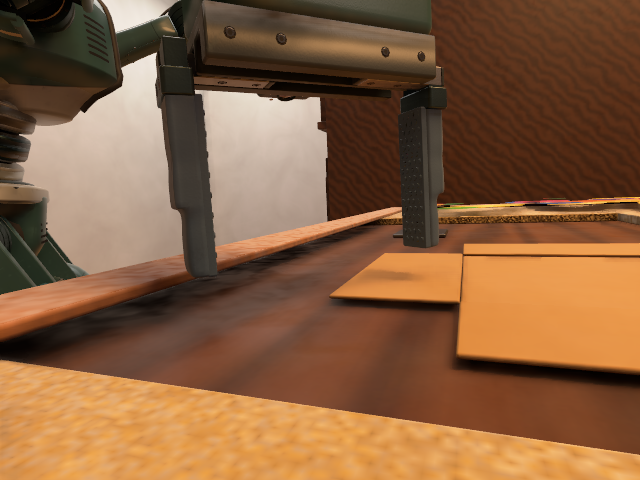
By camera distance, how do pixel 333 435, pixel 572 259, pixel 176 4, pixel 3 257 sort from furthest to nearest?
pixel 176 4
pixel 3 257
pixel 572 259
pixel 333 435

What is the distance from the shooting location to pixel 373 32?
18.0cm

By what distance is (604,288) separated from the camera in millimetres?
191

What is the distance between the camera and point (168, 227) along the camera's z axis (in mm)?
3503

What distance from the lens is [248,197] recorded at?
12.899 feet

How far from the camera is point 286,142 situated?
3.727 metres

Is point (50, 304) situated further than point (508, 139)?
No

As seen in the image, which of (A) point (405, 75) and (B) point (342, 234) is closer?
(A) point (405, 75)

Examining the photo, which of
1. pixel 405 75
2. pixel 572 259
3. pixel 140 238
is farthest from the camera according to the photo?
pixel 140 238

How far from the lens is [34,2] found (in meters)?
0.584

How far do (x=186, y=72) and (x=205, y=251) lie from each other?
7.1 cm

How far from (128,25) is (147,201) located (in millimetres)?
1354

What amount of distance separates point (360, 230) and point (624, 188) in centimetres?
122.1

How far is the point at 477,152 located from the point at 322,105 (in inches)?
26.23

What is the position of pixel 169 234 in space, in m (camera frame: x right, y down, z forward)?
(-1.316, -0.048, 3.514)

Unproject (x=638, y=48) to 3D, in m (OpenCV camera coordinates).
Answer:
(1.019, -0.613, 1.286)

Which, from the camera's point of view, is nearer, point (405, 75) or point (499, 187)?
point (405, 75)

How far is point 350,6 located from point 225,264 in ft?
0.485

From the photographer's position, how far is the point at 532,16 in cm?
137.5

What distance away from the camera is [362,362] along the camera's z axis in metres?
0.126

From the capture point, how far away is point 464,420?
92mm

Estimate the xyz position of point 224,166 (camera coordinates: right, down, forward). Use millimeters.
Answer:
(-947, -729, 3984)

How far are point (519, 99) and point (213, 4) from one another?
152.5 cm
